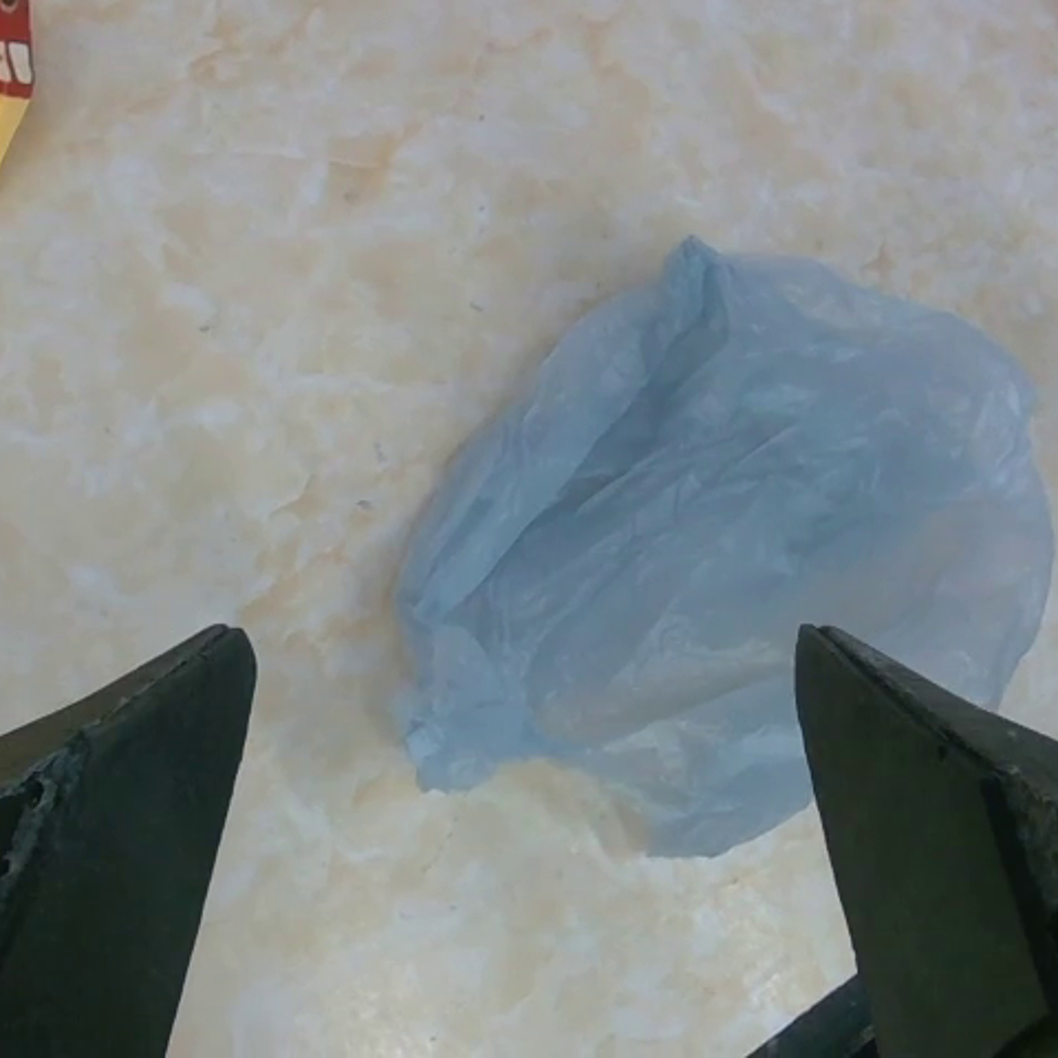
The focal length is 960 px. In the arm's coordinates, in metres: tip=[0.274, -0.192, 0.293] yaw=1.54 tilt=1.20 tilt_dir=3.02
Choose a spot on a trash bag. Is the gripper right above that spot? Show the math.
Trash bag: pixel (754, 472)
Going straight down, the gripper lands at: (373, 773)
Offset right in the picture ≈ 0.149 m
Offset up in the picture ≈ 0.123 m
Picture right, in the arm's axes = (cos(yaw), sin(yaw)) = (cos(1.54), sin(1.54)) = (0.031, 1.000)
Picture up, in the arm's axes = (-sin(yaw), cos(yaw)) = (-1.000, 0.031)
Move = offset right · picture right + offset up · picture up = 0.149 · (0.031, 1.000) + 0.123 · (-1.000, 0.031) = (-0.118, 0.153) m
Goal = tip + move = (0.274, -0.192) + (-0.118, 0.153) = (0.156, -0.039) m
Length of the move = √((-0.118)² + 0.153²) = 0.193 m
Lined up (within 0.02 m)? 0.193 ≥ 0.02, so no
